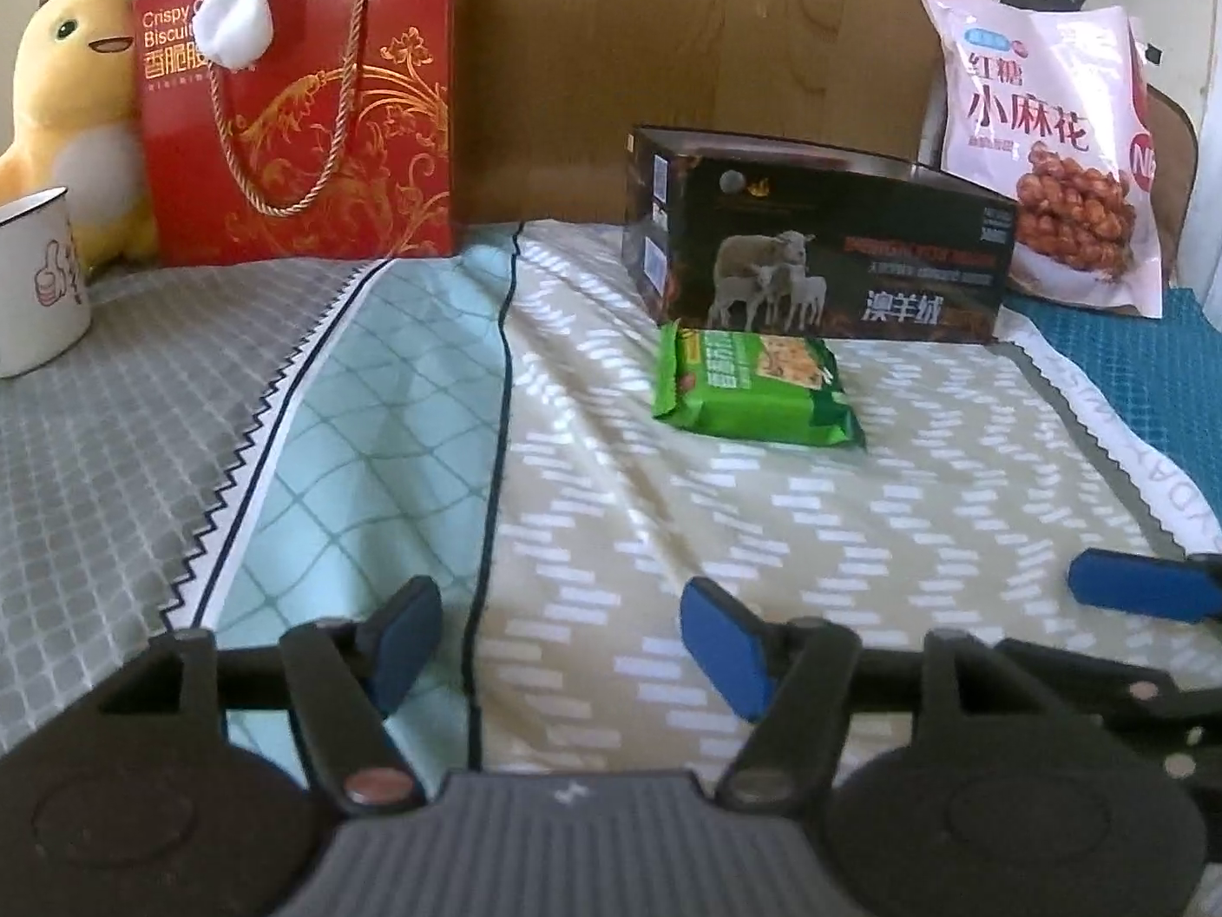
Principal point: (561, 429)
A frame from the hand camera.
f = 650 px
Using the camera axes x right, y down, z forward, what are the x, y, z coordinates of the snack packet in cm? (6.6, -1.7, 22.0)
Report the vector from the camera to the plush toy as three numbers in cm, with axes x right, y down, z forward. (-31.4, -20.7, 27.1)
